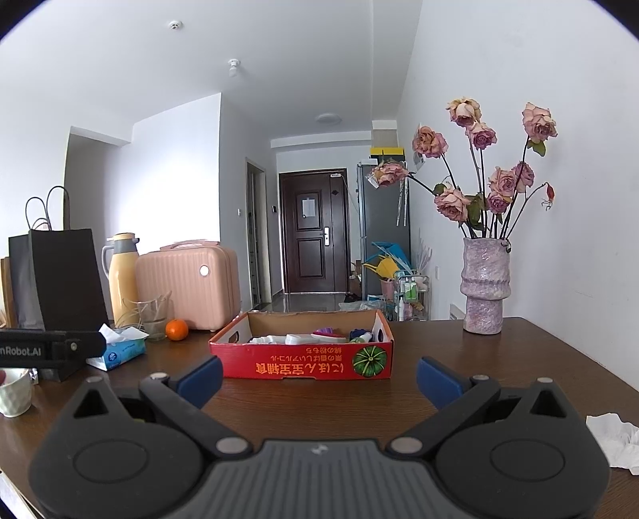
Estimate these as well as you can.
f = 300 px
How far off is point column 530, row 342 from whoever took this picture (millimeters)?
about 581 millimeters

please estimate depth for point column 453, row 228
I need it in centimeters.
about 161.7 centimeters

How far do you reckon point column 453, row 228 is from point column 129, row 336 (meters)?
about 1.672 meters

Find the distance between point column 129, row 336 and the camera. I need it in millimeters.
about 581 millimeters

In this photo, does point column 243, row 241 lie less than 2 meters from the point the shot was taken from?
no

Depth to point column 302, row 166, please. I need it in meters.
about 4.846 meters

